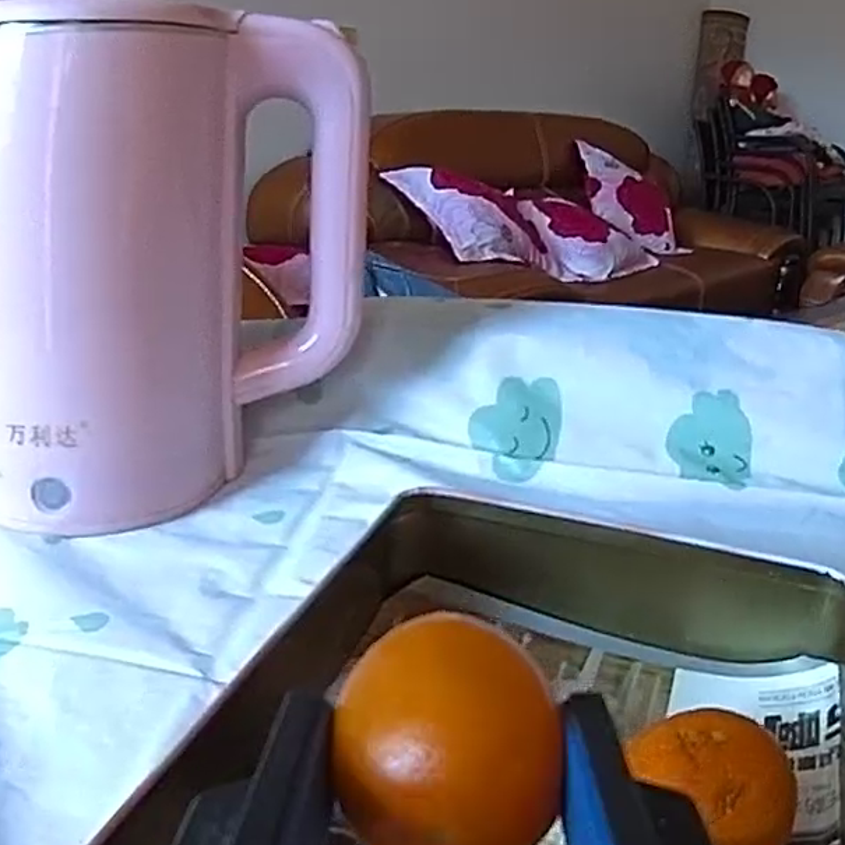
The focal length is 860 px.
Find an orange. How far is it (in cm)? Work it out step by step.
Position in the image: (449, 722)
Edge pixels: (333, 745), (562, 745)
Apparent span = 562 - 333 = 229 px
Physical span: about 3.0 cm
Depth = focal length * physical span / apparent span = 860 * 3.0 / 229 = 11.3 cm
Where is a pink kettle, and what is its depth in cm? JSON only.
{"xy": [91, 187], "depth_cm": 28.8}
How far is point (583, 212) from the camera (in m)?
2.637
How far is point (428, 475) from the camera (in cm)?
37.9
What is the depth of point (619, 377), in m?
0.416
